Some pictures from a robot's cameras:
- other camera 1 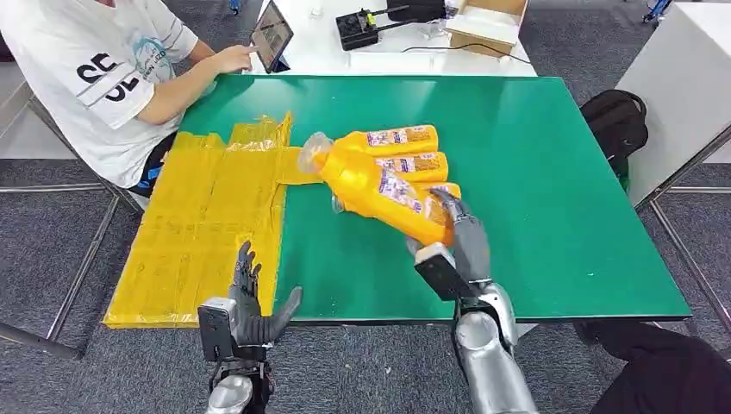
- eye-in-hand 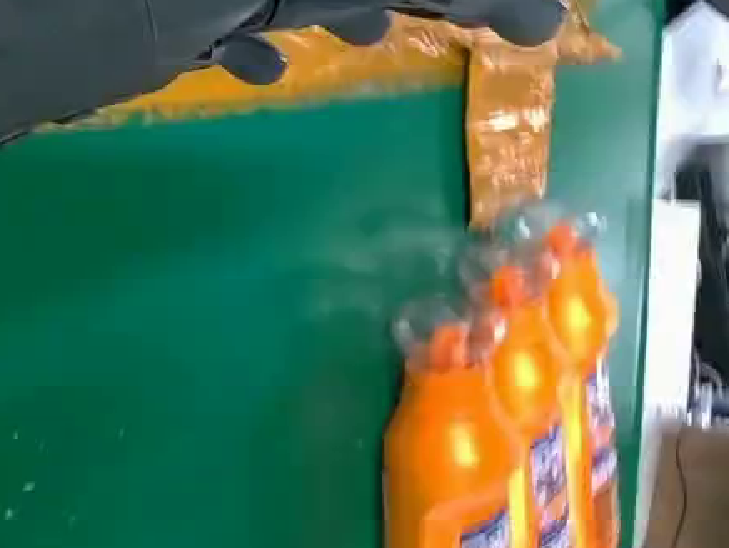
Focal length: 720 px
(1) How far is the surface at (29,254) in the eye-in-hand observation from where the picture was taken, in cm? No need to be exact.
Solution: 23 cm
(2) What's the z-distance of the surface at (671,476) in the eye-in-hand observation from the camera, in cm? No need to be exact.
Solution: 106 cm
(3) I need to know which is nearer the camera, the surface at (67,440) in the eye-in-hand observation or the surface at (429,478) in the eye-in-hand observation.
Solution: the surface at (67,440) in the eye-in-hand observation
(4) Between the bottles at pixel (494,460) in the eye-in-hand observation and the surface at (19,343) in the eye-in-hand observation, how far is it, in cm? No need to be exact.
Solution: 27 cm
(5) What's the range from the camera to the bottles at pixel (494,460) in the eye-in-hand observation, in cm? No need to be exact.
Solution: 41 cm
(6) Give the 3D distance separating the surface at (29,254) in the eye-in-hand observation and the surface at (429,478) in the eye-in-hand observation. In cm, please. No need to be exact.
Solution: 25 cm
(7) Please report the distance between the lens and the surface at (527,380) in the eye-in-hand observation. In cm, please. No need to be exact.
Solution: 44 cm
